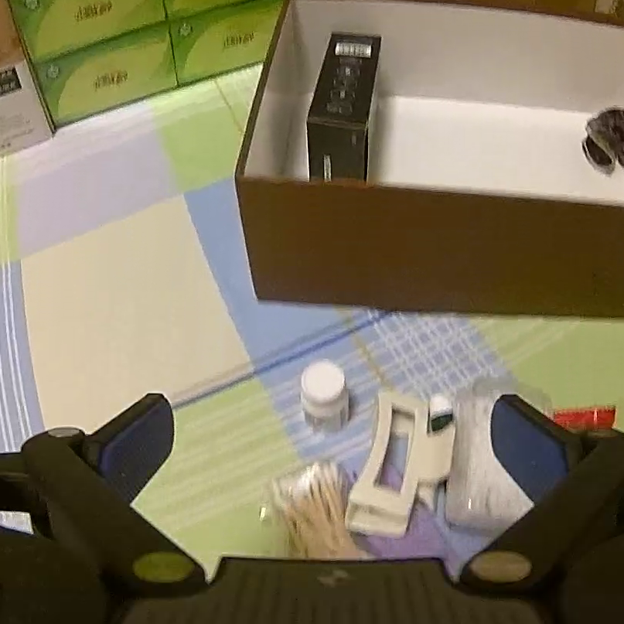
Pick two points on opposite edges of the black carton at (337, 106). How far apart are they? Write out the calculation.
Real size ≈ 4.2 cm
Edge pixels: (311, 104), (370, 110)
Size in the image = sqrt((370 - 311)^2 + (110 - 104)^2) = 59 px
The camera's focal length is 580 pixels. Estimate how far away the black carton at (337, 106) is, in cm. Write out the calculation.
Distance from the camera = focal length * real size / size in the image = 580 * 4.2 / 59 = 41.3 cm
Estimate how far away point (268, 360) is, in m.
0.368
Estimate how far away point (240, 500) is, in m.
0.309
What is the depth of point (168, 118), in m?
0.520
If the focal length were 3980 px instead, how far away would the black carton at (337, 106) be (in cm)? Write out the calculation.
Distance from the camera = focal length * real size / size in the image = 3980 * 4.2 / 59 = 283.3 cm
